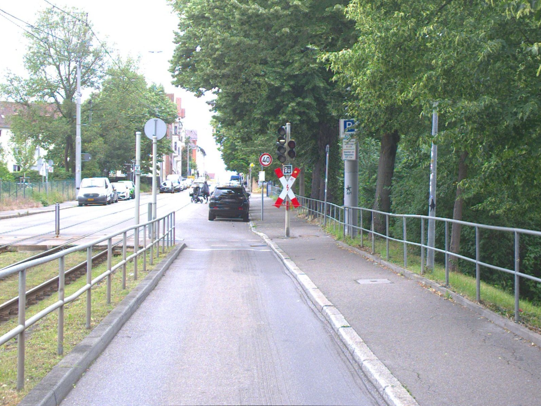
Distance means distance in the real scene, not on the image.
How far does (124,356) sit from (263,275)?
33.7 ft

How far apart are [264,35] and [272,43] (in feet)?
1.21

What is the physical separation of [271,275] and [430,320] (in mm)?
8197

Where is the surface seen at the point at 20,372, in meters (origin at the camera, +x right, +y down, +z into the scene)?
(-2.08, 1.40, 9.63)

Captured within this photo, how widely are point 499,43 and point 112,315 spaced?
5344 mm

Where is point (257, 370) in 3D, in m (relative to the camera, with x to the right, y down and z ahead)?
(-0.11, 1.45, 10.06)

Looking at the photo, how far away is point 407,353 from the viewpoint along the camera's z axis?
1083 cm

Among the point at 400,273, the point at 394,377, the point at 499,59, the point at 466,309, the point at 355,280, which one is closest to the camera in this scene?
the point at 394,377

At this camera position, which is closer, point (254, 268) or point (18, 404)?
point (18, 404)

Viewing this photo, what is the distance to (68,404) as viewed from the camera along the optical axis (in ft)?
26.9

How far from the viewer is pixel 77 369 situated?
29.8 feet

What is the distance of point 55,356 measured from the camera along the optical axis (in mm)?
10331

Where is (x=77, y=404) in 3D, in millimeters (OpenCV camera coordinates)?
(-1374, 1424, 8230)

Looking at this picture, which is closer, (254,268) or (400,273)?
(400,273)

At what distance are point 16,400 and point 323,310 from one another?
7308 mm

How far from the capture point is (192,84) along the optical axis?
47.8m

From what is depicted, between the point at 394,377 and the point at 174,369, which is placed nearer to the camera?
the point at 394,377

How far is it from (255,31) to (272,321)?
1342cm

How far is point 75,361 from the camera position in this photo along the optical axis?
31.4 feet

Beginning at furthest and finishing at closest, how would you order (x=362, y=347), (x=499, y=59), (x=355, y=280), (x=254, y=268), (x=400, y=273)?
1. (x=254, y=268)
2. (x=400, y=273)
3. (x=355, y=280)
4. (x=499, y=59)
5. (x=362, y=347)

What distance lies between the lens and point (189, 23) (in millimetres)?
48391

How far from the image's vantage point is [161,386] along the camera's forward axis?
9.19 m

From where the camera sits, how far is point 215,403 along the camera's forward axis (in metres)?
8.45
